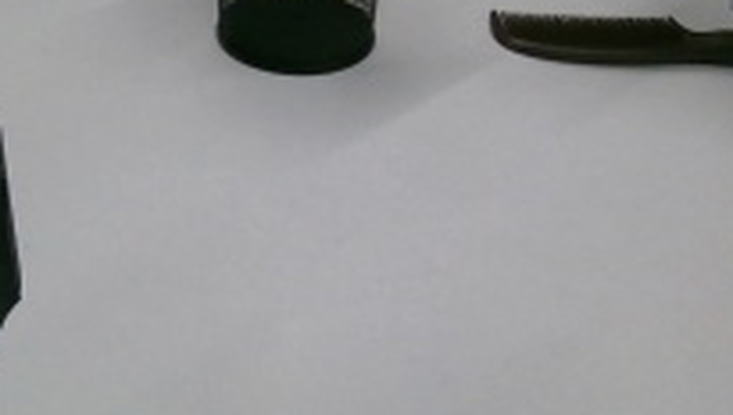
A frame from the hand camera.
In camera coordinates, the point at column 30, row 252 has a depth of 27.0 centimeters.
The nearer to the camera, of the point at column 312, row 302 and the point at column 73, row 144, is the point at column 312, row 302.
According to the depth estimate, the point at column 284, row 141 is 33.5 centimeters from the camera.
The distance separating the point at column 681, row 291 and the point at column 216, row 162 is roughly 18.5 centimeters.
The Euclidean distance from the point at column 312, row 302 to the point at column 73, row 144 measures 12.9 centimeters.
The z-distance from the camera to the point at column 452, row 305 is 27.1 centimeters.
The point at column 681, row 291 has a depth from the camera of 28.8 centimeters.
